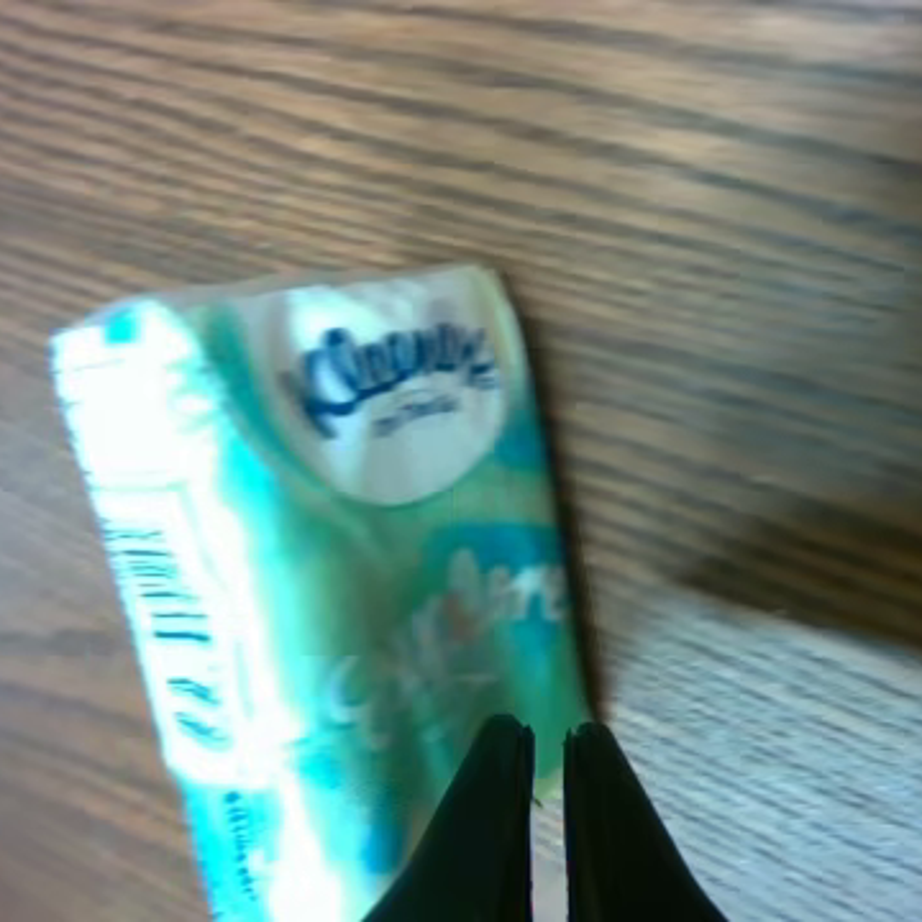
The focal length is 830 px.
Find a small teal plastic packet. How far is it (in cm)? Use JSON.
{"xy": [300, 411], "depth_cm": 8.2}
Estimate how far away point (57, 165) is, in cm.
15.0
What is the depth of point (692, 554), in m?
0.113
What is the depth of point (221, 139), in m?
0.132
